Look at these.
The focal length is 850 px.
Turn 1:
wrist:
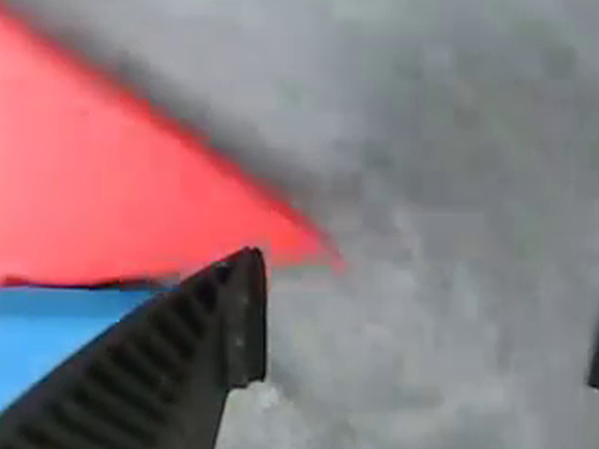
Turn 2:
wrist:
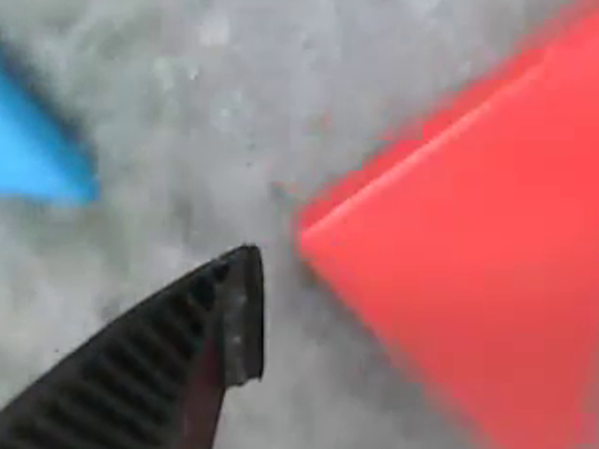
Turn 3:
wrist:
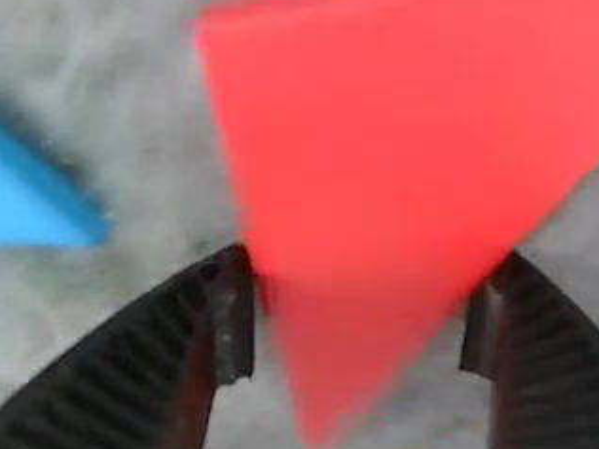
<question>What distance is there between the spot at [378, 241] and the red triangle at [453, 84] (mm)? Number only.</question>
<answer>25</answer>
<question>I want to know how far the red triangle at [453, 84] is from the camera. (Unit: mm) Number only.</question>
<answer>102</answer>
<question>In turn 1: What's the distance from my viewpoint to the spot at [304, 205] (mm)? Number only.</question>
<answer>161</answer>
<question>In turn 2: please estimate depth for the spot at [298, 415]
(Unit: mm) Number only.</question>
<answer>152</answer>
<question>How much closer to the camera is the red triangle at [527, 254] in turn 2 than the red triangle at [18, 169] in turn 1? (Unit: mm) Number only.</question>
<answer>20</answer>
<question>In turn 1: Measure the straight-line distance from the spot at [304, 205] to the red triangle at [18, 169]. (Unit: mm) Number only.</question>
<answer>51</answer>
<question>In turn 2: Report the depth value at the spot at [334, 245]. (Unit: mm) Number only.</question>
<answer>124</answer>
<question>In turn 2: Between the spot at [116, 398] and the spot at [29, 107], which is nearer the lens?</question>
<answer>spot at [116, 398]</answer>
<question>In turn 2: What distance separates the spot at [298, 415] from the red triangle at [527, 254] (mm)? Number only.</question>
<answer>52</answer>
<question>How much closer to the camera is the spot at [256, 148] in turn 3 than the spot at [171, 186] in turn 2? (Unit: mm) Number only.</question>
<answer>20</answer>
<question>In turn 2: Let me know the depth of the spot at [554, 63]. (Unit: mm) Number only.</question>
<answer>110</answer>
